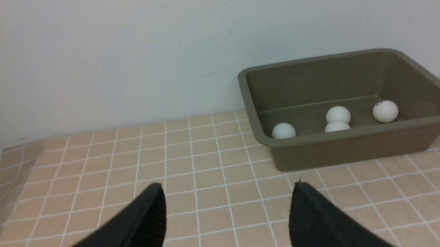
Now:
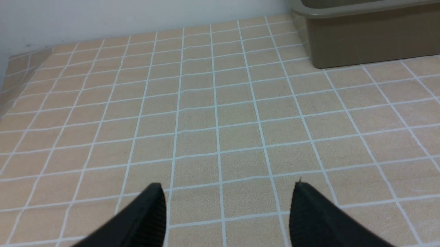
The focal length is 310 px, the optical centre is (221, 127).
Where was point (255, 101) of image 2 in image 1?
[230, 206]
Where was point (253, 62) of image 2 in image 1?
[227, 163]
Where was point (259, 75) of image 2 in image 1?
[232, 178]
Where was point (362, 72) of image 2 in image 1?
[316, 176]
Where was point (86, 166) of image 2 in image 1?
out of view
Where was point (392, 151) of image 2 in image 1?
out of view
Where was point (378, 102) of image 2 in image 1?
hidden
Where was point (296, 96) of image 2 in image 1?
[263, 201]
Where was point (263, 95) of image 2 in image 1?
[236, 200]
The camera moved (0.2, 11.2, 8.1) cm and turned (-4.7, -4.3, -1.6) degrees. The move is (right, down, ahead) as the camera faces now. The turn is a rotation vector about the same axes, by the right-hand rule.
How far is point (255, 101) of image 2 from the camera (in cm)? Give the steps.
In image 1: (230, 206)
Lens distortion: small
Corrected for the turn = (230, 206) rotated by (4.7, 4.3, 1.6) degrees = (251, 180)
Shift in y = 180 - 101 = 79 px
Pixels from centre = 180 - 127 = 53 px
Depth = (focal length * move down - pixels from centre * move ahead) / shift = (310 * 11.2 - 53 * 8.1) / 79 = (3472 - 429.3) / 79 = 3042.7 / 79 = 38.5 cm
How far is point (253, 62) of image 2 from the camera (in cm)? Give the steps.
In image 1: (227, 163)
Lens distortion: small
Corrected for the turn = (227, 163) rotated by (4.7, 4.3, 1.6) degrees = (250, 138)
Shift in y = 138 - 62 = 76 px
Pixels from centre = 138 - 127 = 11 px
Depth = (focal length * move down - pixels from centre * move ahead) / shift = (310 * 11.2 - 11 * 8.1) / 76 = (3472 - 89.1) / 76 = 3382.9 / 76 = 44.5 cm
